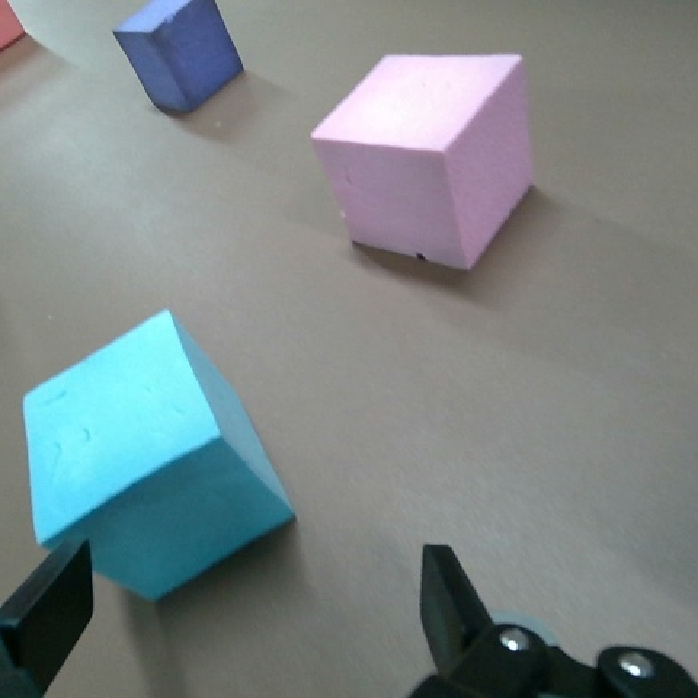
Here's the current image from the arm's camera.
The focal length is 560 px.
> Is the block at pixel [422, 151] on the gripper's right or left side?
right
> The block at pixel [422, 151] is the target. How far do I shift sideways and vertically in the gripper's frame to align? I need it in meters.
right 0.056 m / up 0.126 m
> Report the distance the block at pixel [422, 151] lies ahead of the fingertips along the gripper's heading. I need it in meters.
0.053 m
